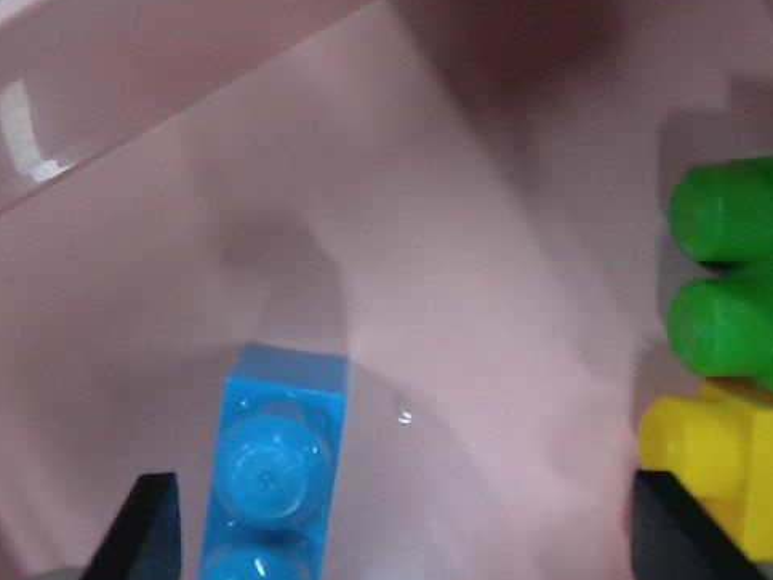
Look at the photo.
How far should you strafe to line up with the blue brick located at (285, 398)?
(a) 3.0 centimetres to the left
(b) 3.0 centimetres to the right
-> (a) 3.0 centimetres to the left
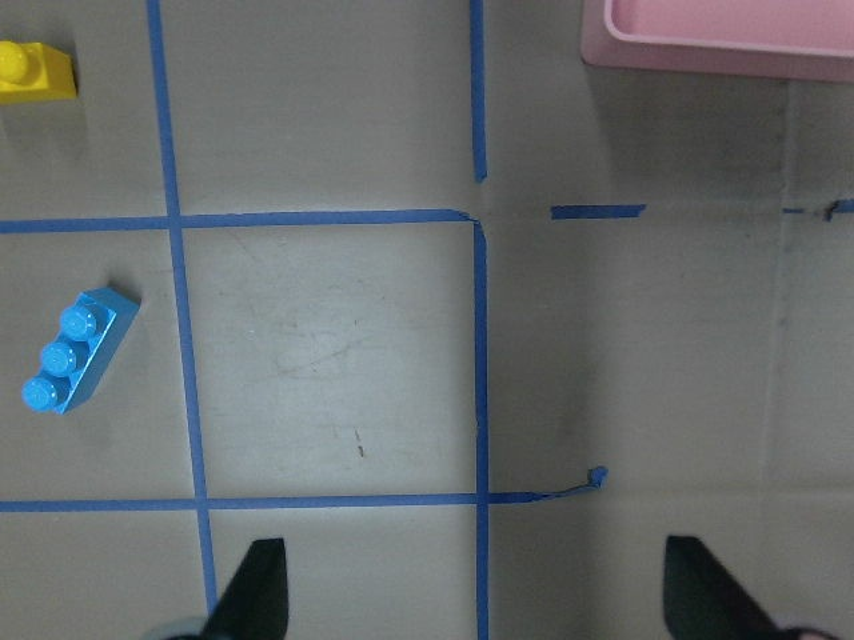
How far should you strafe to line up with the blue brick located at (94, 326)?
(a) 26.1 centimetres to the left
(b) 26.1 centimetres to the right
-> (a) 26.1 centimetres to the left
